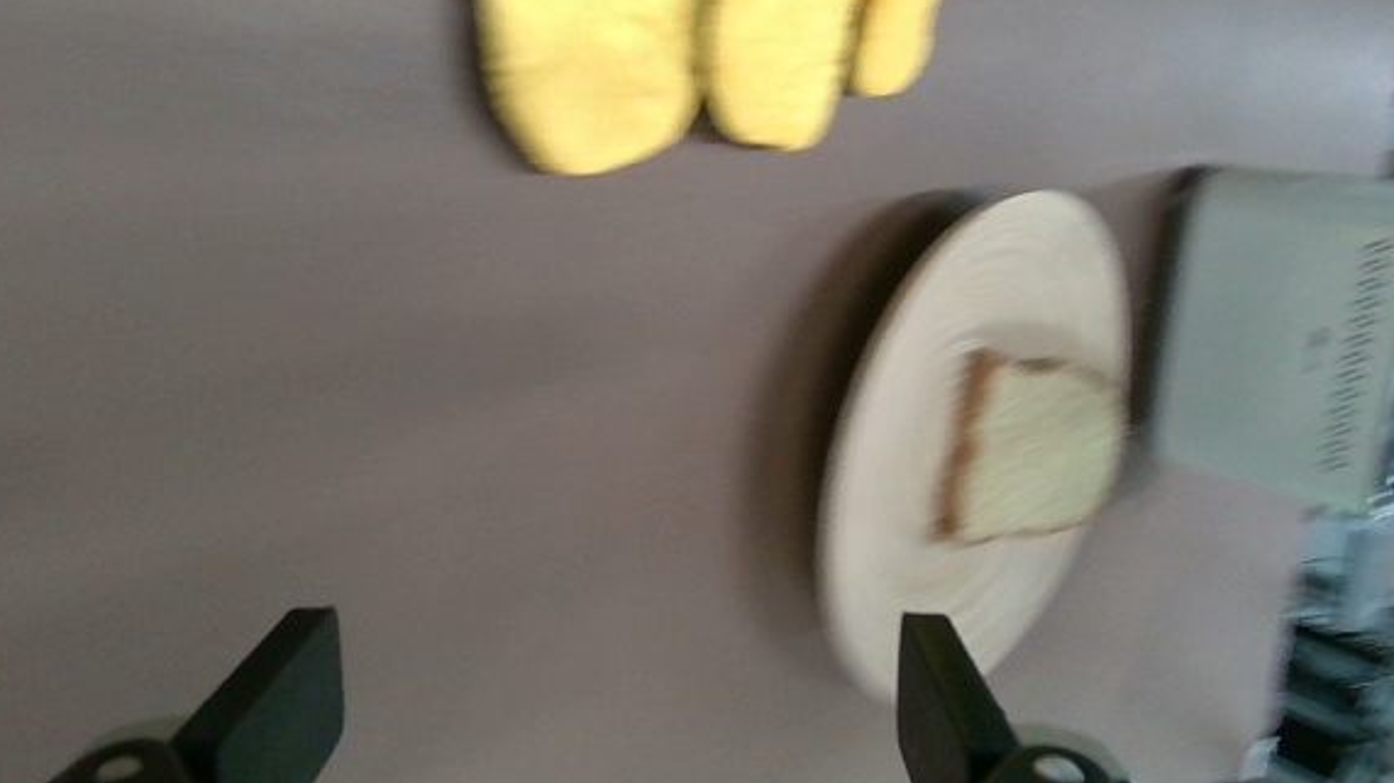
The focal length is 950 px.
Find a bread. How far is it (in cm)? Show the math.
Position in the image: (1033, 445)
Opposite edges: (1013, 536), (1053, 362)
Size in the image = sqrt((1053 - 1013)**2 + (536 - 362)**2) = 179 px
True size ~ 11.4 cm
Distance = focal length * true size / size in the image = 950 * 11.4 / 179 = 60.5 cm
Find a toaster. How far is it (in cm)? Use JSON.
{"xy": [1285, 340], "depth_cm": 68.2}
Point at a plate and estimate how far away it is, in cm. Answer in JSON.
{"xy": [916, 520], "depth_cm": 54.0}
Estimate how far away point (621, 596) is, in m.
0.415
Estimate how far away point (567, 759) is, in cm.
41.2
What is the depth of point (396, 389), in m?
0.324
